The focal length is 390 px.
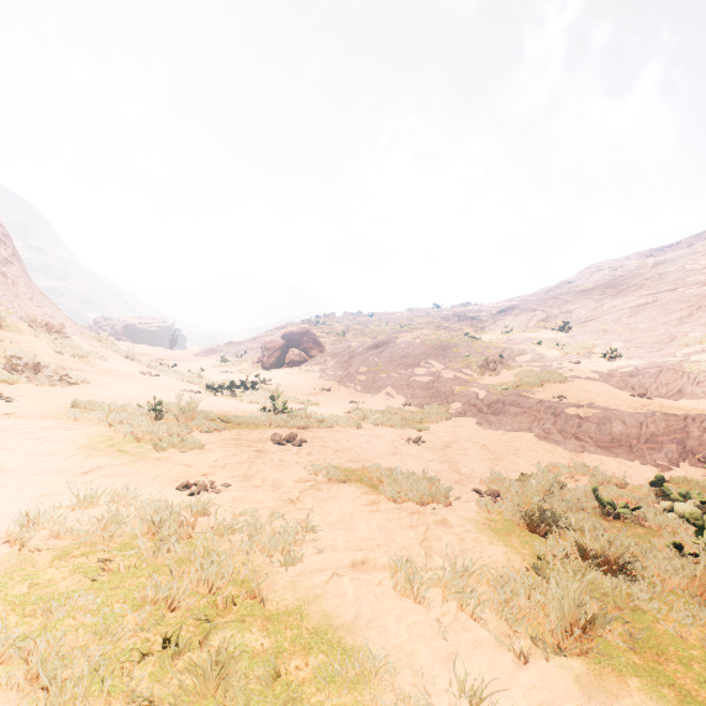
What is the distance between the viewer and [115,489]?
10.5 ft

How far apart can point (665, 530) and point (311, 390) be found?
42.7 feet

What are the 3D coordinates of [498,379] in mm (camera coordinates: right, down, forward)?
(5319, 996, 14574)

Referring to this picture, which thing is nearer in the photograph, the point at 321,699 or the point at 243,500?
the point at 321,699

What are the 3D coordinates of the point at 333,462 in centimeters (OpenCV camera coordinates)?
(-28, 159, 571)

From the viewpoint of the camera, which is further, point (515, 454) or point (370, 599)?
point (515, 454)

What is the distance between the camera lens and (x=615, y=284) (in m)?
27.2

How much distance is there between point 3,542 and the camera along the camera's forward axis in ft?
7.55

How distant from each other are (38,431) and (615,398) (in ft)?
41.1

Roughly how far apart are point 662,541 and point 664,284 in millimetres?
24183

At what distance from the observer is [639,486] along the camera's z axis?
6.89 metres

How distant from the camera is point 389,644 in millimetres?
2017

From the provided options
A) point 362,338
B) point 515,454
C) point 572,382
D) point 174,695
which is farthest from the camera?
point 362,338

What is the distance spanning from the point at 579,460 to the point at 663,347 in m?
9.00

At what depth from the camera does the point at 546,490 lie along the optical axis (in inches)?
211

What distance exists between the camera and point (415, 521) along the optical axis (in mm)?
3848

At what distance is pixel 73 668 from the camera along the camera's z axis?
144 cm

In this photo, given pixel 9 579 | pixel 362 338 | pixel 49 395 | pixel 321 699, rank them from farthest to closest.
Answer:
1. pixel 362 338
2. pixel 49 395
3. pixel 9 579
4. pixel 321 699

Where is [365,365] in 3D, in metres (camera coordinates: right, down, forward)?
(0.62, 0.66, 19.27)

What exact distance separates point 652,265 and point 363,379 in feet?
79.5

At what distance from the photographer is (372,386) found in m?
16.7

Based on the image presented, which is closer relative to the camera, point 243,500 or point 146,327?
point 243,500

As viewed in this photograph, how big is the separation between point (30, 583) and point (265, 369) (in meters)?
19.9
